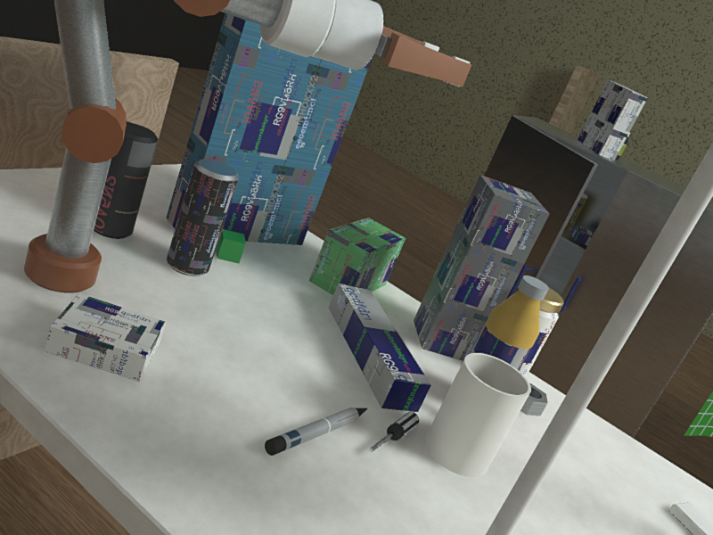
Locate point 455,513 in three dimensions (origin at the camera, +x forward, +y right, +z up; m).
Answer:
(0.660, 0.090, -0.223)

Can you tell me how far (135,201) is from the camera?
2.880 ft

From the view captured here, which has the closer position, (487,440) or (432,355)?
(487,440)

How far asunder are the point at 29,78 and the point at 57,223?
0.437m

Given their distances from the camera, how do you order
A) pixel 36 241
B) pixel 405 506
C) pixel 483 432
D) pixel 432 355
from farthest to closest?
pixel 432 355 → pixel 36 241 → pixel 483 432 → pixel 405 506

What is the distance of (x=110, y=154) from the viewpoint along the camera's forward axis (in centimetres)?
69.2

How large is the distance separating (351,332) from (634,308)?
47.8 cm

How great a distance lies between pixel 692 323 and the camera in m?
2.114

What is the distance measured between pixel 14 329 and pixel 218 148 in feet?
1.179

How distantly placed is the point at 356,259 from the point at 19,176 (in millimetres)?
451

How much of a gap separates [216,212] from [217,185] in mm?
34

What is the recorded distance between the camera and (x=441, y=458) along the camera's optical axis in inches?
28.22

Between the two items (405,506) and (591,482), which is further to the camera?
(591,482)

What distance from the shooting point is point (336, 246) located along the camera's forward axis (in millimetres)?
956

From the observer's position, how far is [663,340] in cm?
216.5

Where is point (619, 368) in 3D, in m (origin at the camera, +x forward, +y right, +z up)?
(2.246, 0.812, -0.312)

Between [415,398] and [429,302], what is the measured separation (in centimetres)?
20.2

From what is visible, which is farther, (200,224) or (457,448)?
(200,224)

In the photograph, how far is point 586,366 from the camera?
0.437 m

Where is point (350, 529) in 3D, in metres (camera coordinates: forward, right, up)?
(0.593, -0.005, -0.213)

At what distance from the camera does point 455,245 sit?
0.920 meters

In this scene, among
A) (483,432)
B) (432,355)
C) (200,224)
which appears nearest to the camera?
(483,432)

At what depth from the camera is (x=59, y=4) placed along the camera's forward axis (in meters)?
0.637
